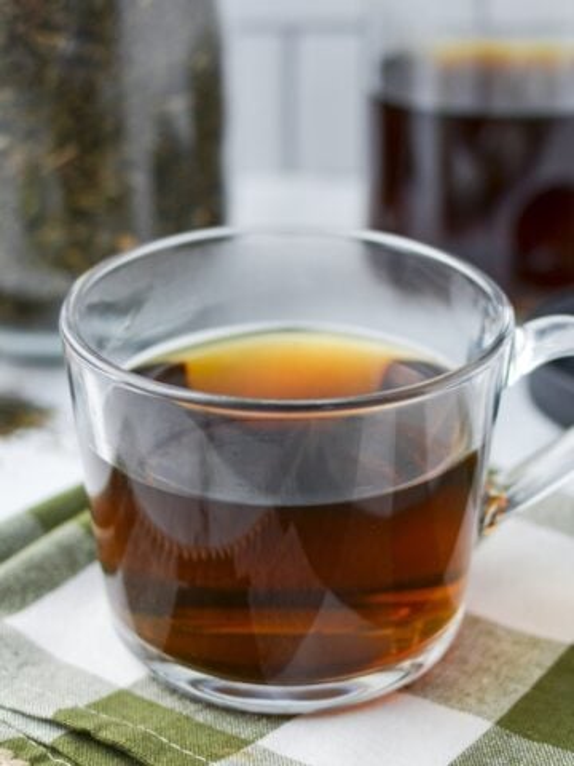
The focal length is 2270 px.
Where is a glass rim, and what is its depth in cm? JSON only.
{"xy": [283, 406], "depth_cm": 43.0}
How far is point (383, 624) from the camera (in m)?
0.460
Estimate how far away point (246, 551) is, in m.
0.445
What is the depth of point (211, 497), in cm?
44.3
